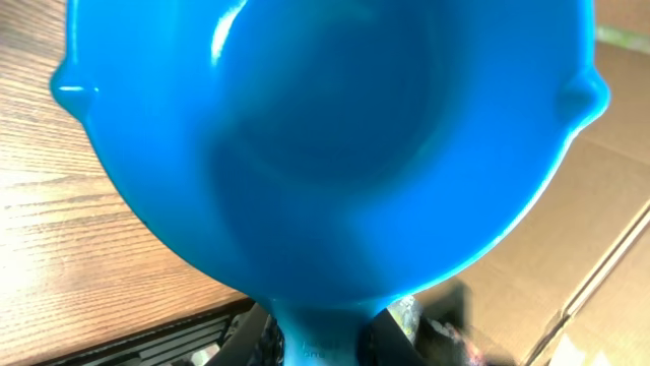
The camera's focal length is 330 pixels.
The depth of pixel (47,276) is 0.275 meters.
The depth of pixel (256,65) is 0.092 meters.
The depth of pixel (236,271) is 0.070 meters.
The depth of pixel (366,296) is 0.068 meters.
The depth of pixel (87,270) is 0.300 meters.
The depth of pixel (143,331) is 0.397 meters.
